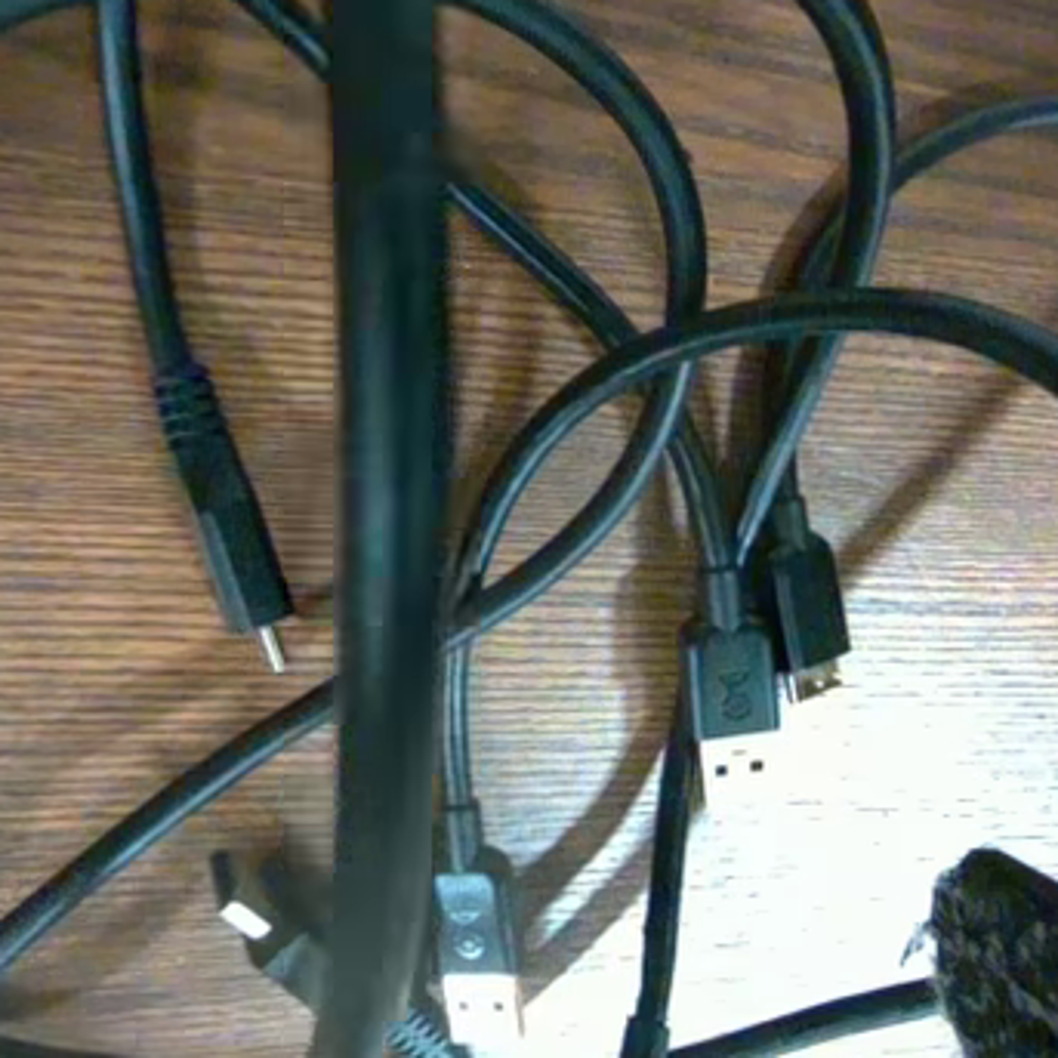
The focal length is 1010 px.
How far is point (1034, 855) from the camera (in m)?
0.205
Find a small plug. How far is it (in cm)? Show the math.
Position in the image: (229, 525)
Endpoints: (182, 375), (276, 672)
Apparent size = √((276 - 182)² + (672 - 375)²) = 312 px
Real size ≈ 4.8 cm
Depth = focal length × real size / apparent size = 1010 × 4.8 / 312 = 15.5 cm
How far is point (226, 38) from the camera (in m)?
0.144
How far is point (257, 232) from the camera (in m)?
0.149
